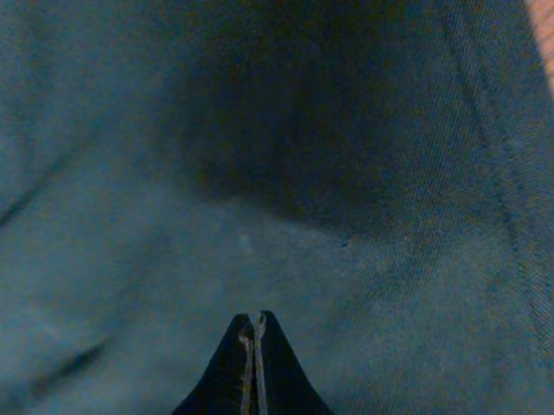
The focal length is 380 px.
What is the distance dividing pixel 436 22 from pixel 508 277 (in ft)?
0.25

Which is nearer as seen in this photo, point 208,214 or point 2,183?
point 208,214

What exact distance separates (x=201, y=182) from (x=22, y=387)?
6.06 inches

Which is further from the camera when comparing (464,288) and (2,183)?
(2,183)

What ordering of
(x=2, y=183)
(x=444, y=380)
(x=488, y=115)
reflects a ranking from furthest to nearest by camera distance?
(x=2, y=183)
(x=444, y=380)
(x=488, y=115)

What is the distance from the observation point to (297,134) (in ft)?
0.40

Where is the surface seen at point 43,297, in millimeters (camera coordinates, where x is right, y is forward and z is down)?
(-108, 166, 42)

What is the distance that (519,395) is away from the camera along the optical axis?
12.4 cm

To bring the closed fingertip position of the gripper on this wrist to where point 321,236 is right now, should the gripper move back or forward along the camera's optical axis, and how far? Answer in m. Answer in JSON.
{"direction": "forward", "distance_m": 0.033}

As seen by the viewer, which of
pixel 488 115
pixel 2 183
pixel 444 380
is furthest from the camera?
pixel 2 183

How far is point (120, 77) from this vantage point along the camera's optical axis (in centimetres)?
13.2

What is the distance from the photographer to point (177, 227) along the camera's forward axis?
0.460 ft

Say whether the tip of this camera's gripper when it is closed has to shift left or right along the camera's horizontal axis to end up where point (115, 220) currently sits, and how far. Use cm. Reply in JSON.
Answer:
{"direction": "left", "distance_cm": 5.8}

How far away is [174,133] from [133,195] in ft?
0.10

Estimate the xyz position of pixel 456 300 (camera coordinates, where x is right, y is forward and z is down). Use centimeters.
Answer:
(5.7, 12.2, 2.9)

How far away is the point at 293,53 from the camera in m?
0.12

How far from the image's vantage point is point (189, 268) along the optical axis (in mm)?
143

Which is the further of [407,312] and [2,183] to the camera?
[2,183]

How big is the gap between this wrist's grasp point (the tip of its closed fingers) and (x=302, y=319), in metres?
0.04

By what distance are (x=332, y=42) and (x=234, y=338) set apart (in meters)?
0.09

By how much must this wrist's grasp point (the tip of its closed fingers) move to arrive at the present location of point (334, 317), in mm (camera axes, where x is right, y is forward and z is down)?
(26, 38, 4)

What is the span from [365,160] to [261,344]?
67 millimetres

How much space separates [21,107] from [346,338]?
0.512 feet

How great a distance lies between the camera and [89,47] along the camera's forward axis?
132mm

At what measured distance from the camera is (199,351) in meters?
0.15

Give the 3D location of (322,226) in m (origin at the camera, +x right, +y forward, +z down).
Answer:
(0.015, 0.126, 0.006)

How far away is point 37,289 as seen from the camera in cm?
16.6
